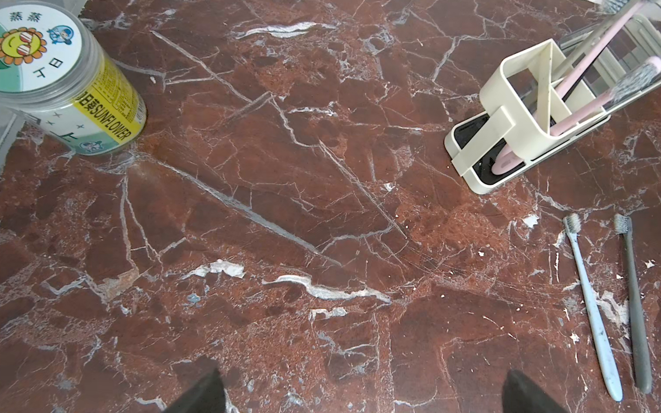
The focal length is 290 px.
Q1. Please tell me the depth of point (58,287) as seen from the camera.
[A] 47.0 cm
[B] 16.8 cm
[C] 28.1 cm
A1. [C]

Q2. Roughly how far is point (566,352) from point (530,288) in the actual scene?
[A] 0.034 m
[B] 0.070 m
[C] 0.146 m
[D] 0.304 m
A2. [B]

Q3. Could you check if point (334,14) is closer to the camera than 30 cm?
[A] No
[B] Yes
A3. [A]

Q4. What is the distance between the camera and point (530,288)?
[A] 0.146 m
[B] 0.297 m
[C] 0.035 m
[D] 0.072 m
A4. [B]

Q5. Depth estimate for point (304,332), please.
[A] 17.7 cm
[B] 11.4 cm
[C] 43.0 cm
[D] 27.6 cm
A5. [D]

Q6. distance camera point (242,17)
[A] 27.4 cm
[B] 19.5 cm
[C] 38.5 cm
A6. [C]

